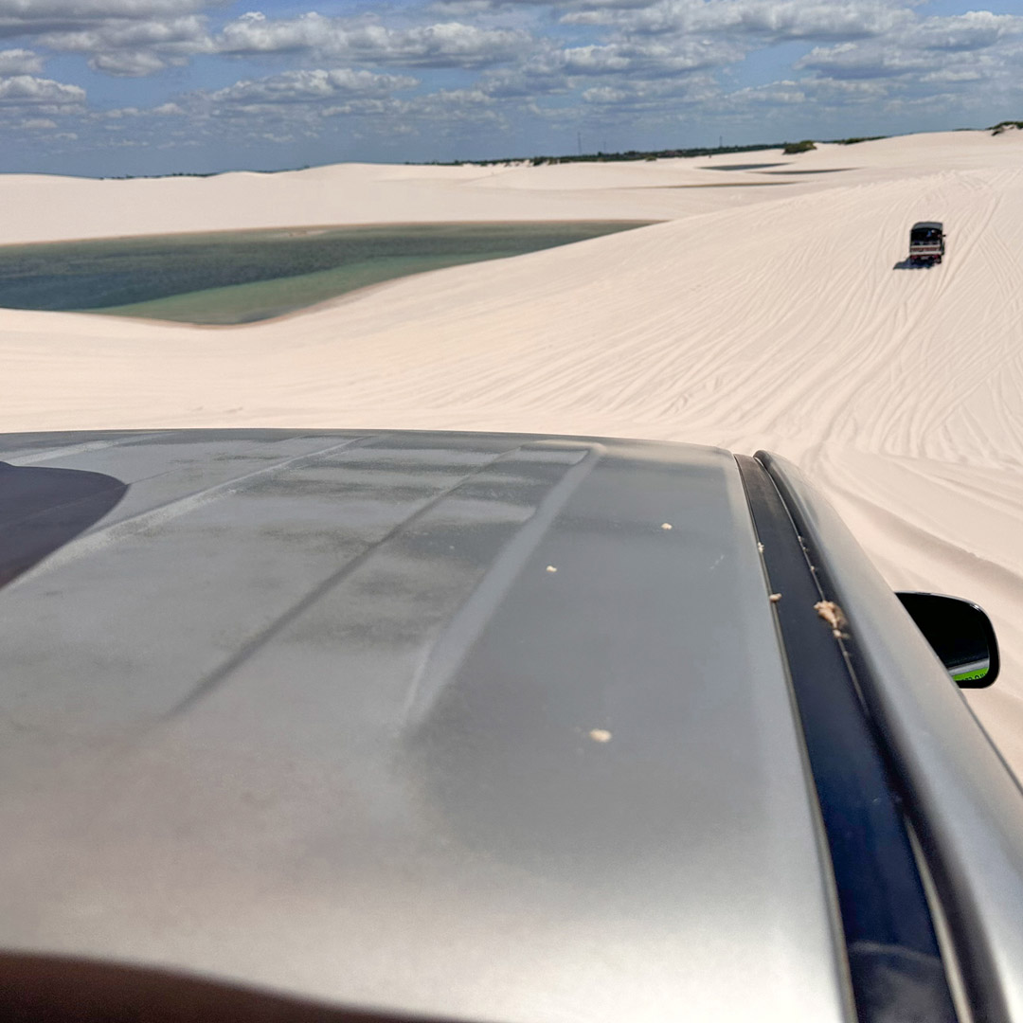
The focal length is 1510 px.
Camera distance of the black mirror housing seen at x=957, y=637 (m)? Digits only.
2.73
